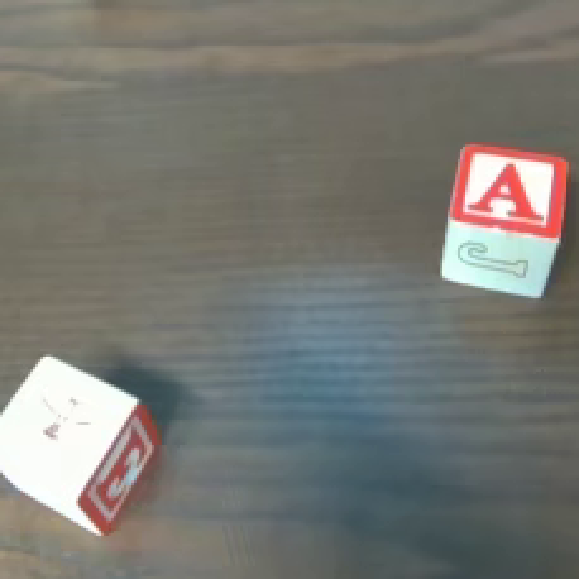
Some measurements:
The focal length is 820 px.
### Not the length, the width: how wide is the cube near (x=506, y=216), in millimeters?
29 mm

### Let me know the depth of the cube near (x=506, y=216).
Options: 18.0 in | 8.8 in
8.8 in

